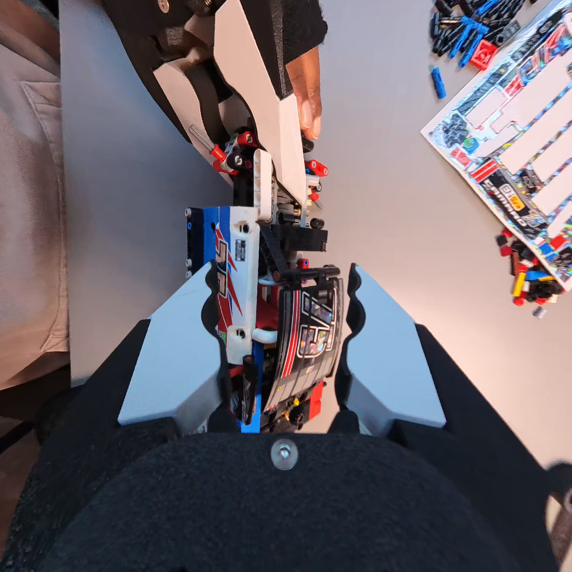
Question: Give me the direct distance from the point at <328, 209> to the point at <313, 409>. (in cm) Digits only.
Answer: 18.1

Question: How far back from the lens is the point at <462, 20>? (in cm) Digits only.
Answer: 19.6

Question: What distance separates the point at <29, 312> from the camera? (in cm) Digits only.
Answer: 22.6

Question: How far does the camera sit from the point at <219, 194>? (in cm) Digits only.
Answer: 23.0

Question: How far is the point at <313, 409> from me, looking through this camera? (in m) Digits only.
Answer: 0.204

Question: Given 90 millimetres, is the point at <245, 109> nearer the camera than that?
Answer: no

